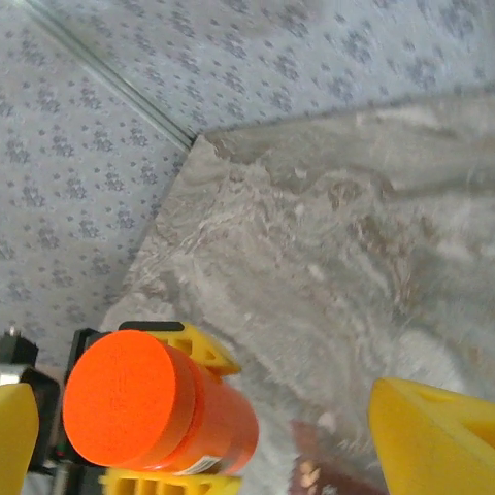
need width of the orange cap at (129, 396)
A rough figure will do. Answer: 5 centimeters.
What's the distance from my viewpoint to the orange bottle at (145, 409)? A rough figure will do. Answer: 15 centimeters.
